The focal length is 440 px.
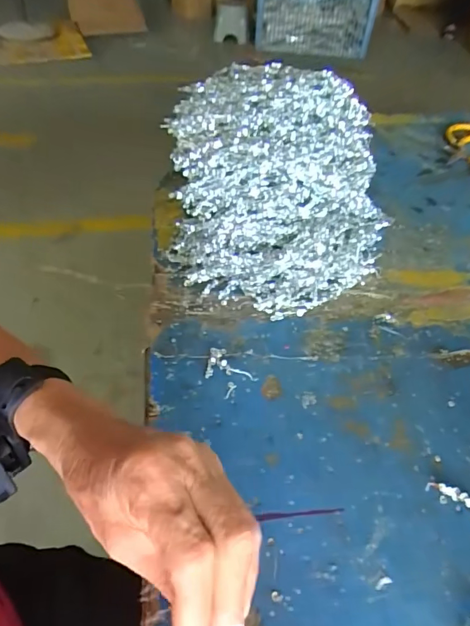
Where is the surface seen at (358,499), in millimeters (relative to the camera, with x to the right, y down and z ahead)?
(89, 135, 316)

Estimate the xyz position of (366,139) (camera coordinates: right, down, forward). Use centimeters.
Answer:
(14.0, -18.5, 46.5)

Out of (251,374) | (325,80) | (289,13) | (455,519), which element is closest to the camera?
(455,519)

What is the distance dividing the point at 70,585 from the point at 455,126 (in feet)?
2.698

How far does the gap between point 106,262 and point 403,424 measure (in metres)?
1.276

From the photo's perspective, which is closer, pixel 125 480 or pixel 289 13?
pixel 125 480

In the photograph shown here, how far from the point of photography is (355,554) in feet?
0.952

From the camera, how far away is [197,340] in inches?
16.04

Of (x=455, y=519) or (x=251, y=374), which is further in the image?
(x=251, y=374)

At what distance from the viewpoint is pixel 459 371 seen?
401mm

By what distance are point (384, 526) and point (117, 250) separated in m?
1.306

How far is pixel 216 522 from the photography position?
0.613 ft

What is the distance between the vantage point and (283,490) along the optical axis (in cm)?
31.8

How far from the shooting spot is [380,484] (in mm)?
325

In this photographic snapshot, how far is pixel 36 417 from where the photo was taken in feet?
0.846

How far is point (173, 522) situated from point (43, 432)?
0.365 feet

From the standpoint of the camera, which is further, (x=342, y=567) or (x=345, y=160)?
(x=345, y=160)

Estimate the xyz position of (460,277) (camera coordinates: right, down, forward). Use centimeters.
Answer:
(25.6, -4.1, 49.5)

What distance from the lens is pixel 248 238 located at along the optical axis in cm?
43.9

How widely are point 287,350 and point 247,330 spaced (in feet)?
0.142

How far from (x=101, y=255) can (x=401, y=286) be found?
120.0cm

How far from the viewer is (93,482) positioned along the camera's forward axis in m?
0.211

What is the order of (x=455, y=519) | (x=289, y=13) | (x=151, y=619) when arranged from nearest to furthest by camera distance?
1. (x=151, y=619)
2. (x=455, y=519)
3. (x=289, y=13)
